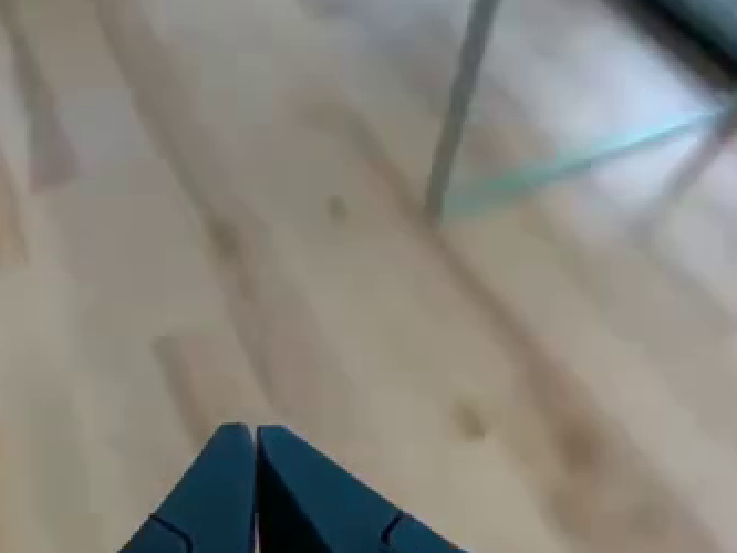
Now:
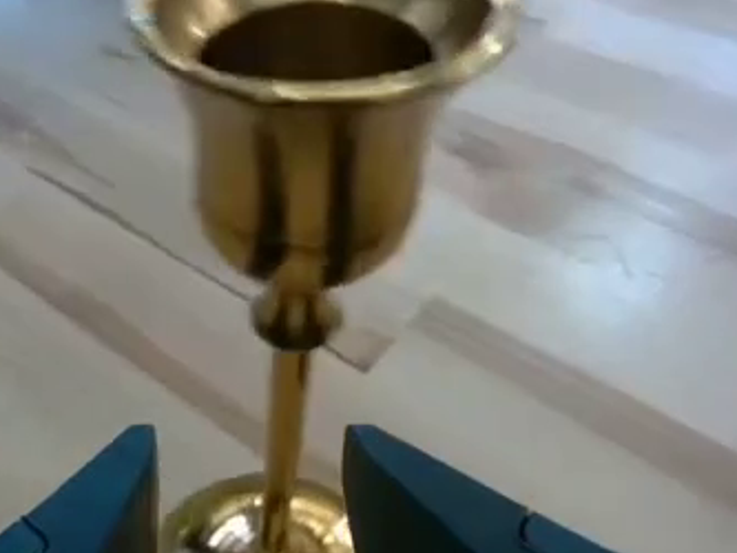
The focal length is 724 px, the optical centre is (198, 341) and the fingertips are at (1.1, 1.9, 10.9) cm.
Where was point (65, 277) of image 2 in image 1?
[202, 408]
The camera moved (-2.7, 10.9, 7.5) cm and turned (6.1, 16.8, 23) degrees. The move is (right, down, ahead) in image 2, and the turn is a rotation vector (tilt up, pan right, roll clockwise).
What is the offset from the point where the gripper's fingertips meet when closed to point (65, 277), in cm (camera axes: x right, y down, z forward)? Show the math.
Match in image 1: (202, 408)
Lens distortion: small
Without the rotation = (202, 408) rotated by (-6.1, -16.8, -23) degrees = (32, 526)
Disparity in y = 526 - 277 = 249 px
Pixels from centre = 526 - 341 = 185 px
Depth = (focal length * move down - pixels from centre * move ahead) / disparity = (724 * 10.9 - 185 * 7.5) / 249 = (7891.6 - 1387.5) / 249 = 6504.1 / 249 = 26.1 cm
Right of the camera = (x - centre x) * depth / focal length = (65 - 198) * 26.1 / 724 = -4.8 cm
Down from the camera = (y - centre y) * depth / focal length = (277 - 341) * 26.1 / 724 = -2.3 cm
From the fingertips = (right, down, depth) - fingertips = (-4.8, -2.3, 26.1) - (1.1, 1.9, 10.9) = (-5.9, -4.2, 15.2) cm
Between the fingers? no
